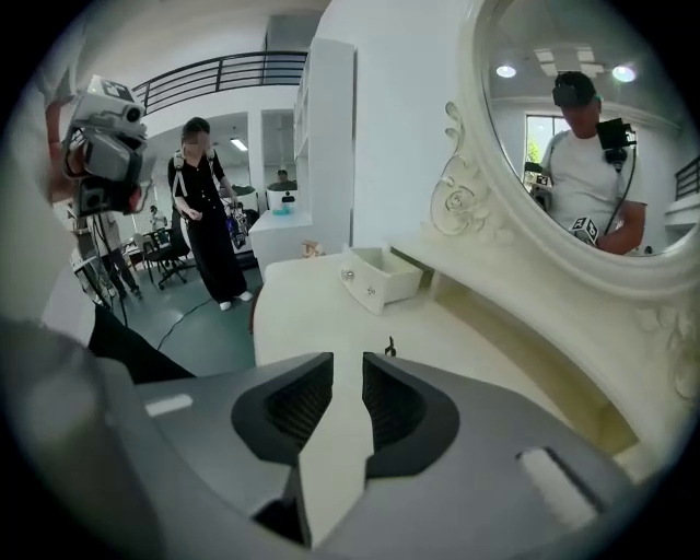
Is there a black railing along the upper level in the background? Yes, a black railing runs along the upper level.
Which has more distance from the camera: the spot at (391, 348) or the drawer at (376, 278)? the drawer
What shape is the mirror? Oval or round
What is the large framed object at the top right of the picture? A mirror with an ornate cream frame
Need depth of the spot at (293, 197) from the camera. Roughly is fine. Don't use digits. two thousand thirty-five millimetres
